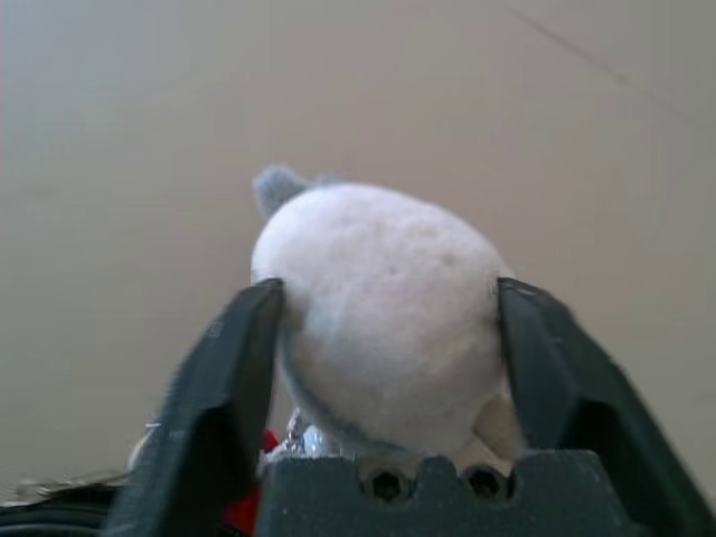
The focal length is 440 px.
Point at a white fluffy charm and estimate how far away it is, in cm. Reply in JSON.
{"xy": [392, 357], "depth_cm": 11.5}
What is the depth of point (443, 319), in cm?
12.0
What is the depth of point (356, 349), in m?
0.117
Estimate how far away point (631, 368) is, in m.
0.185
